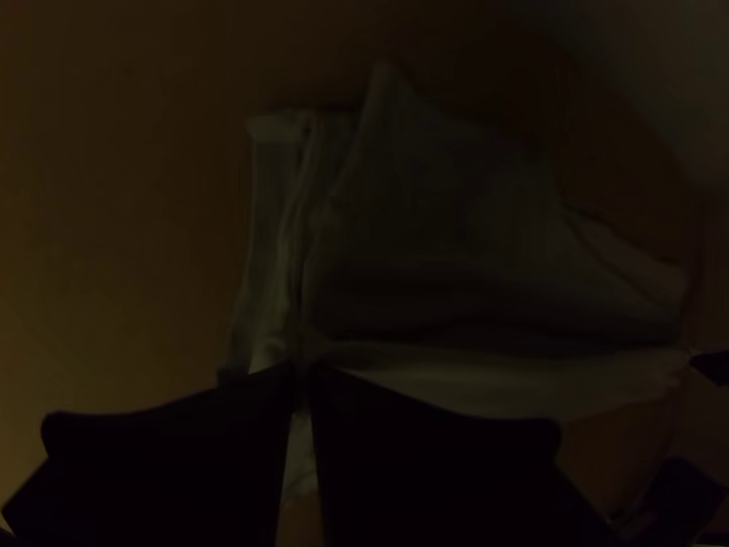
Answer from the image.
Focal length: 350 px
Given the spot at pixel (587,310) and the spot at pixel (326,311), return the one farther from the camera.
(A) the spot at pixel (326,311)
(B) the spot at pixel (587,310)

(B)

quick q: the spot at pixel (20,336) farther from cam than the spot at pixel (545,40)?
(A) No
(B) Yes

(A)

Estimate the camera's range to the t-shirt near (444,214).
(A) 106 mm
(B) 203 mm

(B)

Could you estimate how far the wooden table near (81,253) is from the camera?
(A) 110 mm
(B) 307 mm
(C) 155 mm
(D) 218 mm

(C)

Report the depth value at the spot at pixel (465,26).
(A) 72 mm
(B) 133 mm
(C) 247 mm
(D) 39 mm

(C)

